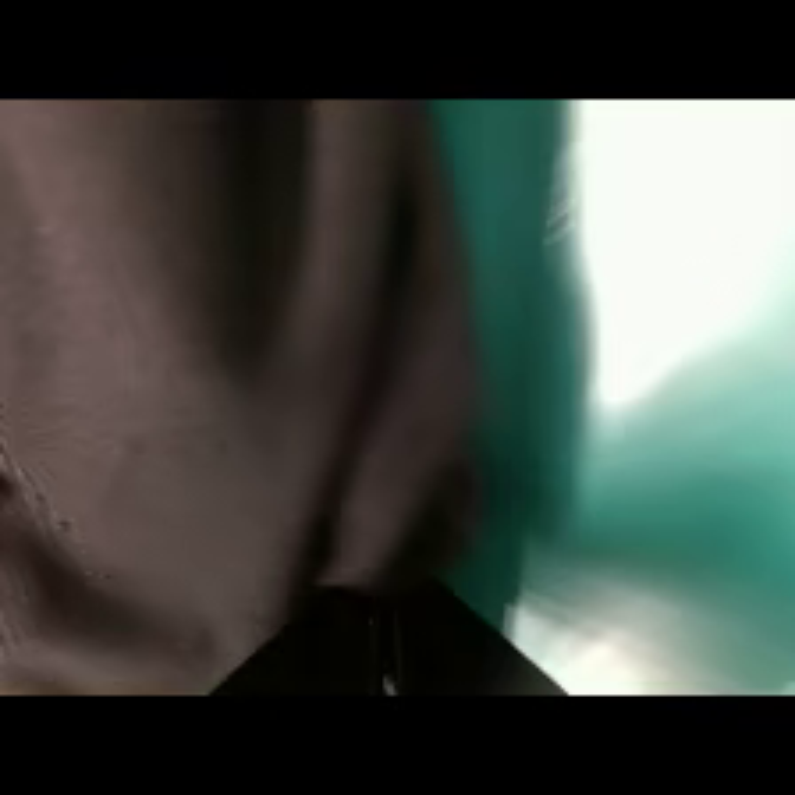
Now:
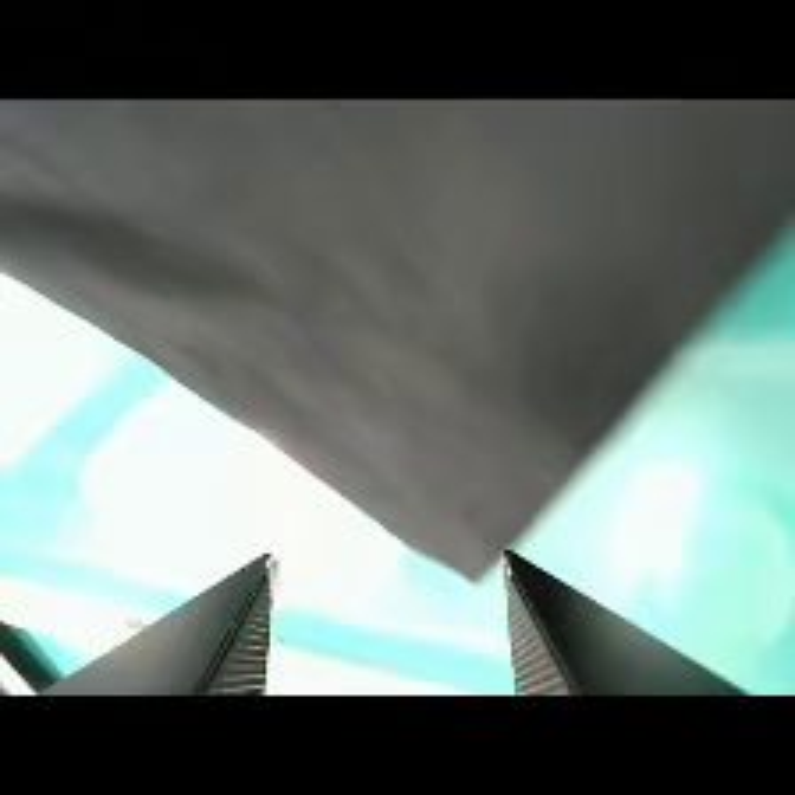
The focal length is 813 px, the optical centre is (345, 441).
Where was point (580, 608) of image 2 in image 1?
on the gripper
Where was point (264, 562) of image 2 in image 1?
on the gripper
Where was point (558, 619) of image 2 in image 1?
on the gripper
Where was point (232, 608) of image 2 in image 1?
on the gripper
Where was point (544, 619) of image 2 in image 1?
on the gripper
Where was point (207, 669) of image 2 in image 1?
on the gripper
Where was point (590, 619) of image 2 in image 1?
on the gripper
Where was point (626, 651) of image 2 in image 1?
on the gripper
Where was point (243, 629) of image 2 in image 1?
on the gripper
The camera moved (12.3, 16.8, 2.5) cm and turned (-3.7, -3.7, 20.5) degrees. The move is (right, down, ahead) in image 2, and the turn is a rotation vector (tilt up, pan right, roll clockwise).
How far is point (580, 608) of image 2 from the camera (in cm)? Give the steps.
In image 1: it moves with the camera, so can't triangulate
Depth by eye ≈ 13.2 cm
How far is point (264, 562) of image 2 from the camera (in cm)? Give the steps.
In image 1: it moves with the camera, so can't triangulate
Depth by eye ≈ 16.0 cm
